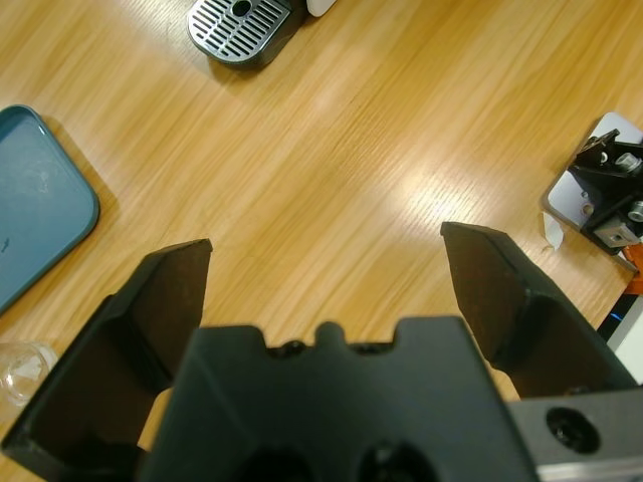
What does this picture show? A dark two-fingered gripper is held open over a wooden table, with a blue tray and a few other objects around the edges.
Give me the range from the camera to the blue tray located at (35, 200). roughly 29.7 centimetres
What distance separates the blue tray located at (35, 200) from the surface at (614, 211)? roughly 53.6 centimetres
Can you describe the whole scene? The view looks down past an open black gripper at a light wooden tabletop that is mostly bare in the middle. A blue tray and a clear, glass-like object are on the left, and part of a black item with a slotted grey top is at the top. On the right there is a black bracket with bolts on a pale plate.
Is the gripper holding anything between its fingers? No, it's empty.
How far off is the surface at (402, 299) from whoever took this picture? roughly 27.5 centimetres
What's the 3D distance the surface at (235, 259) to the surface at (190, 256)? roughly 18.3 centimetres
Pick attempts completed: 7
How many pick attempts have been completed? 7 pick attempts
